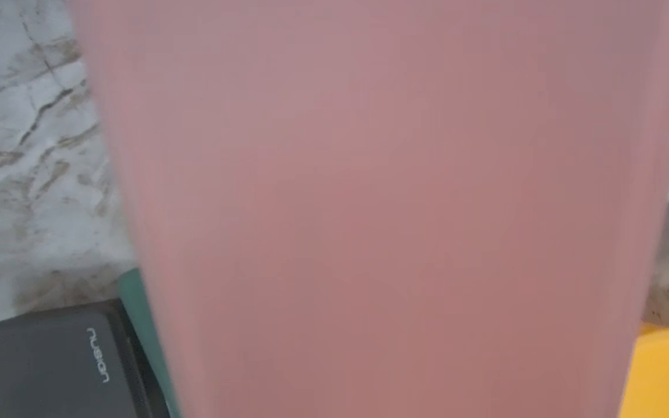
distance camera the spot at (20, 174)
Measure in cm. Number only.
24
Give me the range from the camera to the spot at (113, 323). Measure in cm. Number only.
21
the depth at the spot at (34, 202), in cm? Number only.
24
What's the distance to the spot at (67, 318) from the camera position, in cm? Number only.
21
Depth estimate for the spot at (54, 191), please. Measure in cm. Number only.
23
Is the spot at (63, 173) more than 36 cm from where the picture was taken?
Nope
